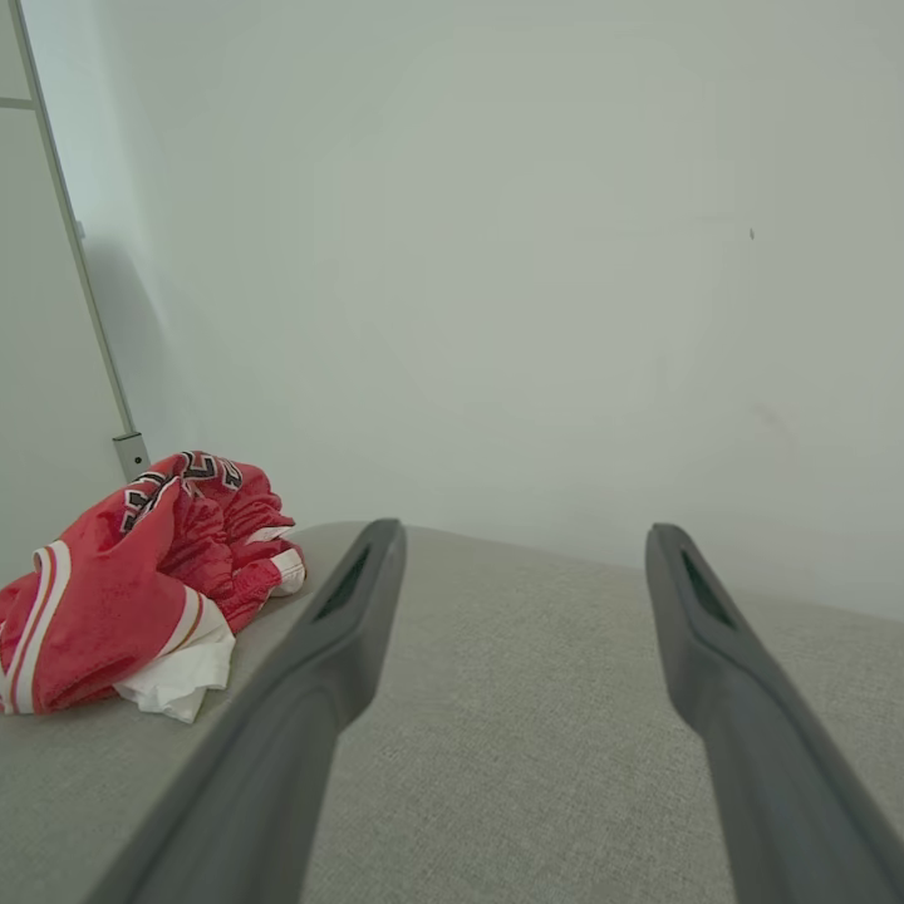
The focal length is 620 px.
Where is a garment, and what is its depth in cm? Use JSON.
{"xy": [119, 590], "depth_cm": 34.2}
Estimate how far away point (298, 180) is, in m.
0.793
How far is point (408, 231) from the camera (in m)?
0.724
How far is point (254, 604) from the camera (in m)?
0.423
